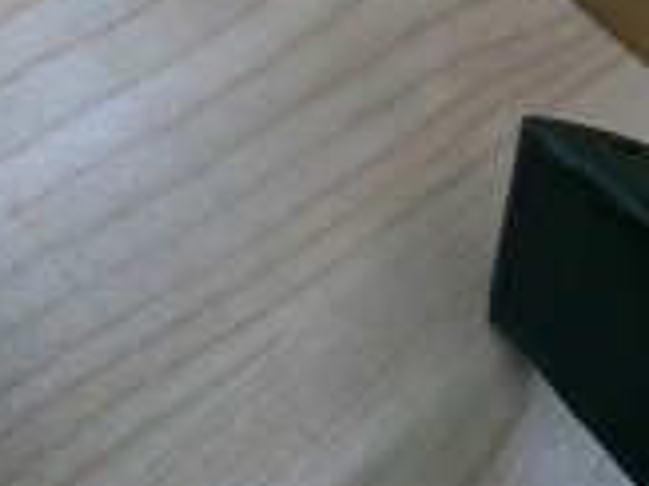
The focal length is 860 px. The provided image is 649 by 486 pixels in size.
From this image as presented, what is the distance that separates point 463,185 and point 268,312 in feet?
0.101

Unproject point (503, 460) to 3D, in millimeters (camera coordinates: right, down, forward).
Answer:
(19, 24, 103)

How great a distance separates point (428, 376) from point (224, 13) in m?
0.054

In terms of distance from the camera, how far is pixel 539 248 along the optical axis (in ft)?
0.305

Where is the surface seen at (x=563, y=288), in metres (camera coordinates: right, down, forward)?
(0.022, 0.004, 0.091)

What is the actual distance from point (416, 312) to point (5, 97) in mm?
58

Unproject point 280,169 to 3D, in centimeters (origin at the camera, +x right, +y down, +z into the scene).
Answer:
(-0.6, -0.9, 11.0)

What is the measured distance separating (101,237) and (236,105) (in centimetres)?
2.6

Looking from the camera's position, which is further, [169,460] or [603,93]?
[603,93]

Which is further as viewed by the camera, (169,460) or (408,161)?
(408,161)

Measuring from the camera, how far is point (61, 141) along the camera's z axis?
0.344 ft

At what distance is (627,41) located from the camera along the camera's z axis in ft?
0.420

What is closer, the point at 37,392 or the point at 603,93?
the point at 37,392

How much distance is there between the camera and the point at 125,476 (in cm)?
9.2

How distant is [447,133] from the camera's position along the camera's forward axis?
11.8 centimetres

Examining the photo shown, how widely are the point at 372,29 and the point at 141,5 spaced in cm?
3.2

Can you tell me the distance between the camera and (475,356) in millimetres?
107

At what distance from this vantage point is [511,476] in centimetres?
10.3

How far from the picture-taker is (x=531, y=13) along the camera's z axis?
12.8 cm

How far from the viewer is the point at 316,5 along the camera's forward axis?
0.398 ft
